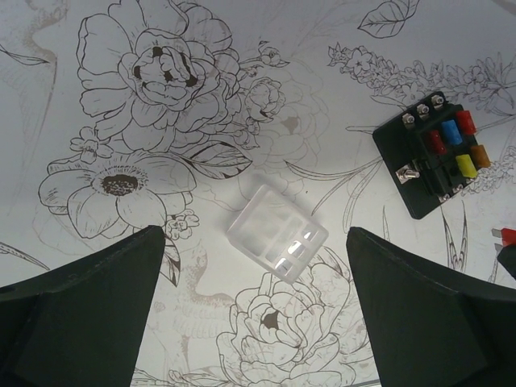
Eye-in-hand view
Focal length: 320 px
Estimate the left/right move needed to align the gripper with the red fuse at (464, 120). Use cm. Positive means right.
16.3
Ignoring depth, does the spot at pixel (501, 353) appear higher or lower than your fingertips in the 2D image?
lower
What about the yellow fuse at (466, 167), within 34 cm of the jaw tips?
yes
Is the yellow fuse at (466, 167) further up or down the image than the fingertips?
up
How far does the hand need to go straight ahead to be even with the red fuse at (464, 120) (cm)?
11.3
